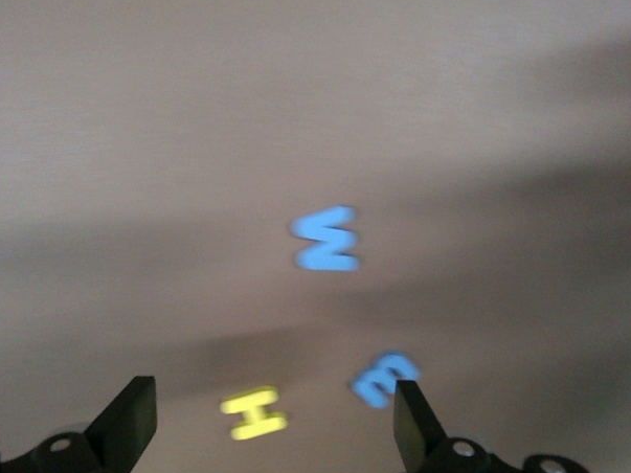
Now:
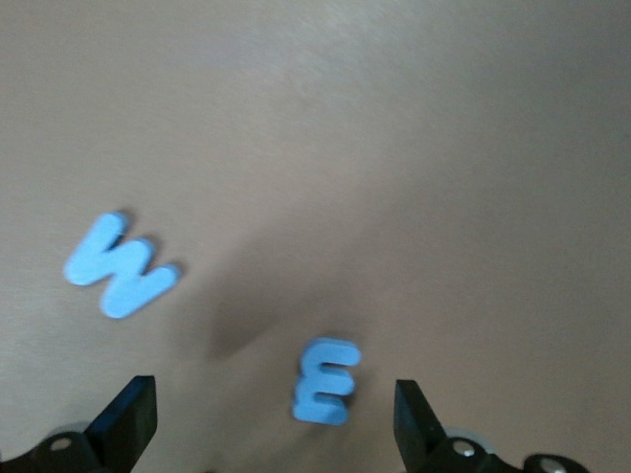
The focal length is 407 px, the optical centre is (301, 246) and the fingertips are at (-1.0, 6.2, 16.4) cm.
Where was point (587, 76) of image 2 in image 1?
out of view
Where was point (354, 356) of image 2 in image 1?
[403, 365]
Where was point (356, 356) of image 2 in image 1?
[404, 365]
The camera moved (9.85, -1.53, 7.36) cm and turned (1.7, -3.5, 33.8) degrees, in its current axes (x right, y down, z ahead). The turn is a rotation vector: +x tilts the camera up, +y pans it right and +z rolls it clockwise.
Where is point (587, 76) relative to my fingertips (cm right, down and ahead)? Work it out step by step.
Match in image 1: out of view, so can't triangulate
Depth ≈ 17.6 cm
Right of the camera = (x - centre x) * depth / focal length = (587 - 301) * 17.6 / 407 = 12.4 cm
Down from the camera = (y - centre y) * depth / focal length = (76 - 246) * 17.6 / 407 = -7.4 cm
Offset = (right, down, depth) - fingertips = (12.4, -7.4, 17.6) - (-1.0, 6.2, 16.4) = (13.4, -13.6, 1.2) cm
Between the fingers? no
